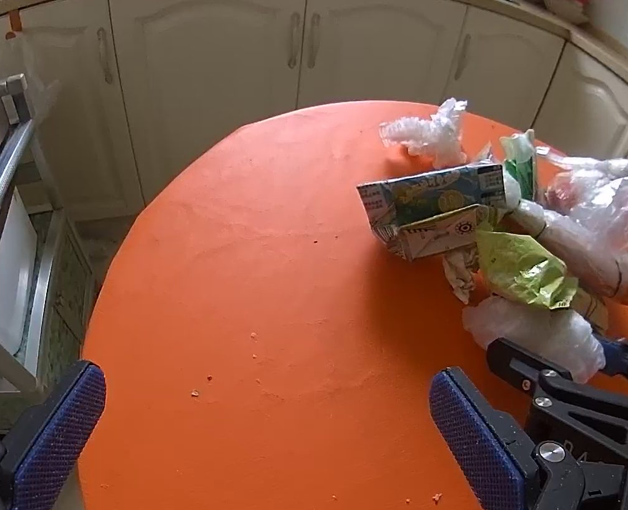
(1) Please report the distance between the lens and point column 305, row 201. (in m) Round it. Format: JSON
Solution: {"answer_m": 0.35}
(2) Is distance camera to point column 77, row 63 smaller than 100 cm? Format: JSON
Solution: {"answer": true}
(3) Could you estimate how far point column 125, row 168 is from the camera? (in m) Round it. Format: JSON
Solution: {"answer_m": 0.98}
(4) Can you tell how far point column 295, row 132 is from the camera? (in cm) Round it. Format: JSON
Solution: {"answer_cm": 42}
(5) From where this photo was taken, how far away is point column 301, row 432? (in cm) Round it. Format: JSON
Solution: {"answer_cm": 22}
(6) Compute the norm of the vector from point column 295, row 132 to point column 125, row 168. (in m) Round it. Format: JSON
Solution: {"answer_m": 0.76}
